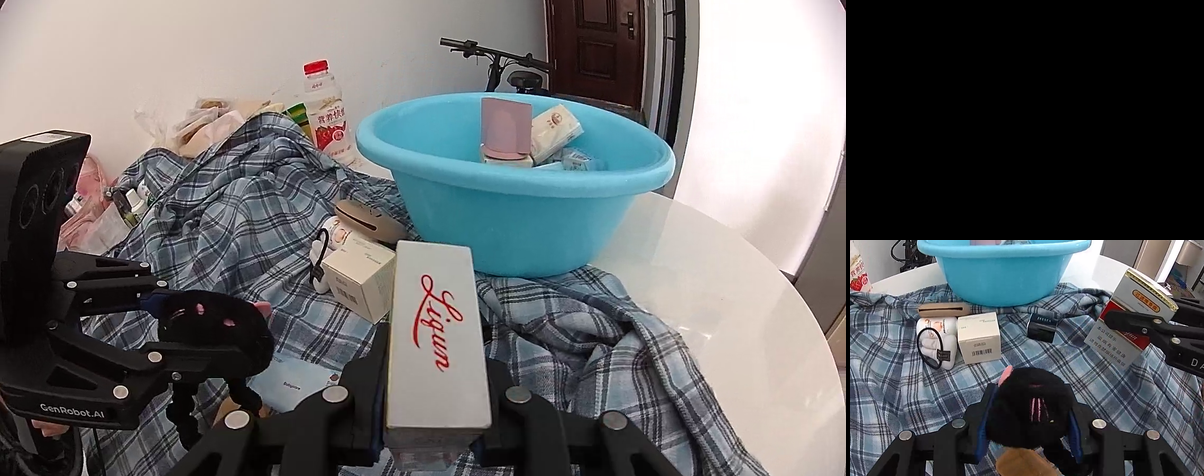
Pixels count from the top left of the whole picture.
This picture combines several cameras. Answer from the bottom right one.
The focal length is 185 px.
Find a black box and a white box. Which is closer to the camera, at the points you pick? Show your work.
Black box: pixel (1042, 326), depth ≈ 25.5 cm
White box: pixel (978, 337), depth ≈ 20.6 cm
Depths: 20.6 < 25.5
Answer: white box
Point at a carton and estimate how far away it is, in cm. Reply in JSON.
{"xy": [1114, 343], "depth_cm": 16.7}
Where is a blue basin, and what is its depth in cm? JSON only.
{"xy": [999, 272], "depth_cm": 22.3}
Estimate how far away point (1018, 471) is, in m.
0.147
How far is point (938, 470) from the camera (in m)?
0.047
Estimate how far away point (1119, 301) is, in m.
0.143
